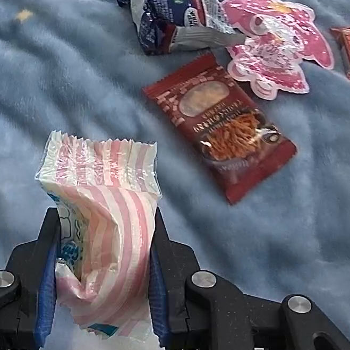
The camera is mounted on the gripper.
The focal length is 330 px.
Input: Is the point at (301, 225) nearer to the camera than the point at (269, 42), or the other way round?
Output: the point at (301, 225)
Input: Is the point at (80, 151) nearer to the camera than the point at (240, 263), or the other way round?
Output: the point at (80, 151)
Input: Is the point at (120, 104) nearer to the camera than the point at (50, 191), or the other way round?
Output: the point at (50, 191)
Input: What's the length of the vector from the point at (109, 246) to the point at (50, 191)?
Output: 24 millimeters
